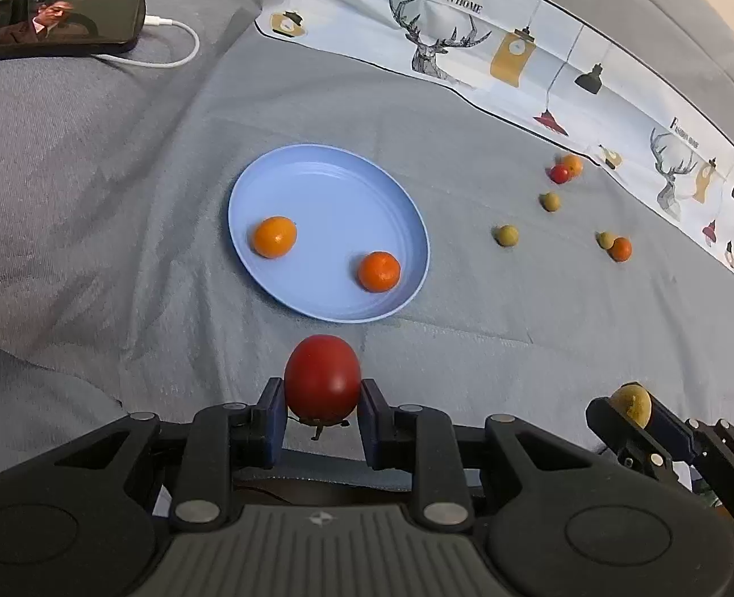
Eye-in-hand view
Depth estimate for the plate at 246,174, please. 0.358 m.
Report the depth value at the tomato at 322,381. 0.132 m.
Tell me how far into the scene pixel 53,98 sits, measured from the camera. 0.182 m.
Depth to pixel 105,97, please. 0.212 m.
